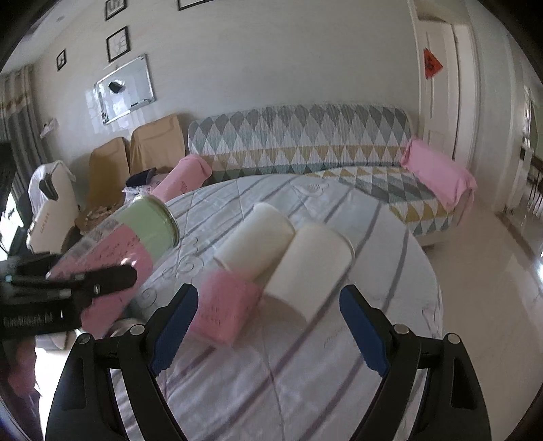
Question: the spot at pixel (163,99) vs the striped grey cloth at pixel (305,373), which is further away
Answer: the spot at pixel (163,99)

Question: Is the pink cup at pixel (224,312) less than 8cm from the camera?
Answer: no

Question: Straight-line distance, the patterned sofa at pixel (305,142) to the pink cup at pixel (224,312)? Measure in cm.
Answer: around 125.1cm

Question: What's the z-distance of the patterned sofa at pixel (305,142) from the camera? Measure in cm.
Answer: around 121.3cm

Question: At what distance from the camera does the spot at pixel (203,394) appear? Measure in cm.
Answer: around 14.5cm

